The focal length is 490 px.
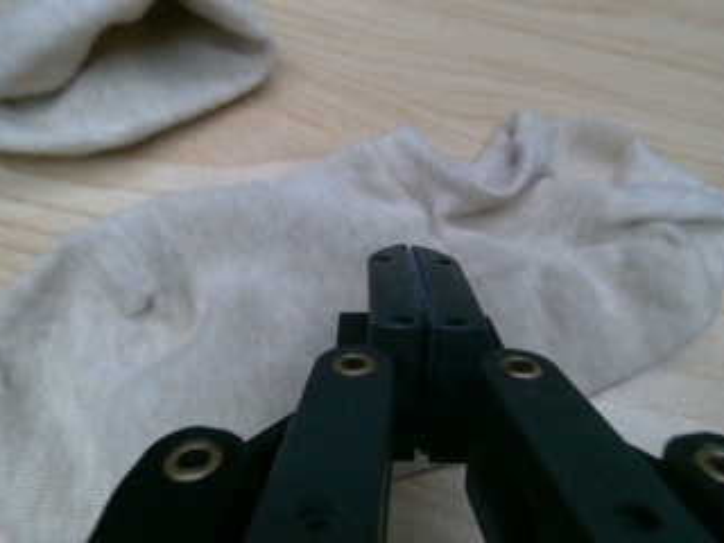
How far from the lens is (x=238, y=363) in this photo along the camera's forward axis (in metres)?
0.111

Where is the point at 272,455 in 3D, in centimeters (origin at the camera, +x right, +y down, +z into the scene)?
(-1.2, 2.5, 6.6)

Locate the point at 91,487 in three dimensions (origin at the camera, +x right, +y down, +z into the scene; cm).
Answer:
(-5.2, 4.2, 9.5)

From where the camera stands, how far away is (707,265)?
0.119m

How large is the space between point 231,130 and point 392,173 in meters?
0.049

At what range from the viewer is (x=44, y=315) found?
0.354 ft

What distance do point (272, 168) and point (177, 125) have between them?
1.26 inches

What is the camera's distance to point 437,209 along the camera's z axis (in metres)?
0.126

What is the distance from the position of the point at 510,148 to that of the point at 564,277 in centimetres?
4.1

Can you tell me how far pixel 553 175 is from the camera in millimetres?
128

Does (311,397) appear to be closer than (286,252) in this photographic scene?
Yes

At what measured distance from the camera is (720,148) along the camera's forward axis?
146 mm

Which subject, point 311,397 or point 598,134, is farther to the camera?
point 598,134

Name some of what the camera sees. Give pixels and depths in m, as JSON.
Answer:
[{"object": "flat sock", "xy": [231, 340], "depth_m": 0.113}]

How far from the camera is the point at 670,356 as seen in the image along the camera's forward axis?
115mm

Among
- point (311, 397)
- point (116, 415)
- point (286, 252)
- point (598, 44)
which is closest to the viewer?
point (311, 397)

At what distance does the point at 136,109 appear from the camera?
0.440ft

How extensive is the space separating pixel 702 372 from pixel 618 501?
0.278 feet
